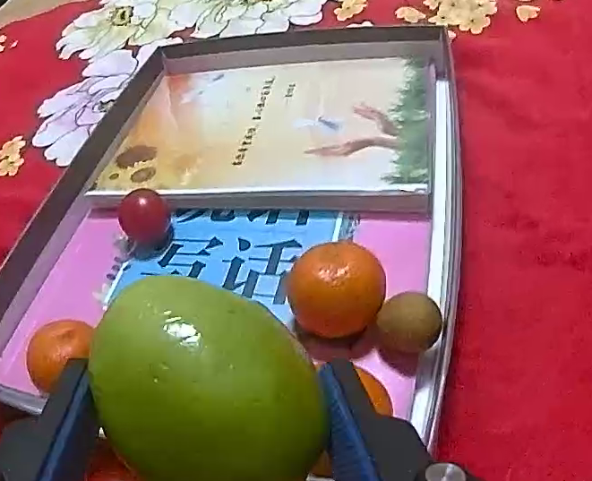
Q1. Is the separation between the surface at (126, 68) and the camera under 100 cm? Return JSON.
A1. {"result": true}

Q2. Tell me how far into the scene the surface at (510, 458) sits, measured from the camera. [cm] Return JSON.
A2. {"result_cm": 18.4}

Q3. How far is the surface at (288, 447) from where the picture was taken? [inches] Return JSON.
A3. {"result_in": 3.7}

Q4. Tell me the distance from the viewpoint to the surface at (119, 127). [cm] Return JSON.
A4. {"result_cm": 36.6}

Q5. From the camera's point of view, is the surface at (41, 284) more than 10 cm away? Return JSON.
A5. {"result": true}

